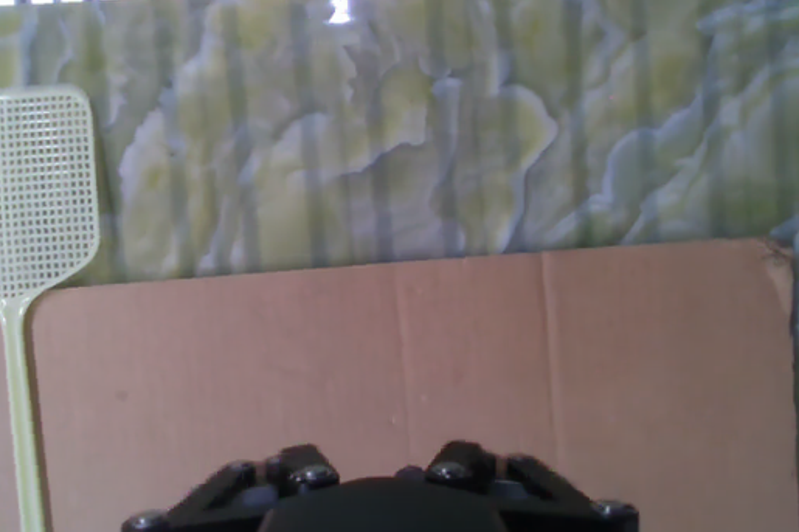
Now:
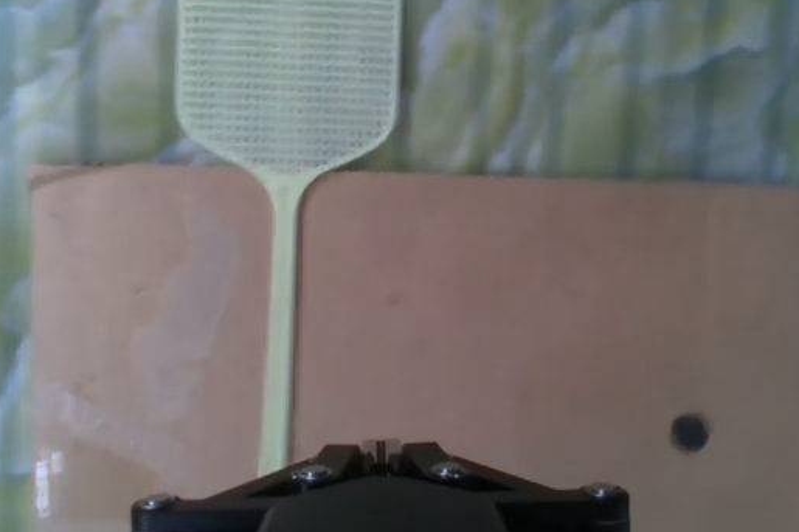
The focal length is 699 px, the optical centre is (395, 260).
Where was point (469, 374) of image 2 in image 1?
[199, 456]
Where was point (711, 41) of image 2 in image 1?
[377, 141]
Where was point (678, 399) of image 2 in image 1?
[394, 459]
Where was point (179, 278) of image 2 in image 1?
out of view
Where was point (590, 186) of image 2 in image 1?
[286, 278]
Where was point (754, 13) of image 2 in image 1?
[413, 110]
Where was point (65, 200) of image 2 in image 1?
out of view
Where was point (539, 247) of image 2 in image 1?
[247, 336]
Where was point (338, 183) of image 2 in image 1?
[60, 300]
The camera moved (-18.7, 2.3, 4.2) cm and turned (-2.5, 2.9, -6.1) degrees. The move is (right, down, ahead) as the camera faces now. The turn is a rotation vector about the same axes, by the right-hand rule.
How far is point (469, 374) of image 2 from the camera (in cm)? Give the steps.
In image 1: (199, 456)
Lens distortion: small
Corrected for the turn = (199, 456) rotated by (2.5, -2.9, 6.1) degrees = (144, 403)
Disparity in x = 144 - 469 = -325 px
Pixels from centre = 144 - 395 = -251 px
Depth = (focal length * move right - pixels from centre * move ahead) / disparity = (699 * (-18.7) - (-251) * 4.2) / (-325) = (-13071.3 - (-1054.2)) / (-325) = -12017.1 / (-325) = 37.0 cm
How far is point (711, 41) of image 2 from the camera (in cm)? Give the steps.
In image 1: (377, 141)
Lens distortion: small
Corrected for the turn = (377, 141) rotated by (2.5, -2.9, 6.1) degrees = (356, 106)
Disparity in x = 356 - 711 = -355 px
Pixels from centre = 356 - 395 = -39 px
Depth = (focal length * move right - pixels from centre * move ahead) / disparity = (699 * (-18.7) - (-39) * 4.2) / (-355) = (-13071.3 - (-163.8)) / (-355) = -12907.5 / (-355) = 36.4 cm
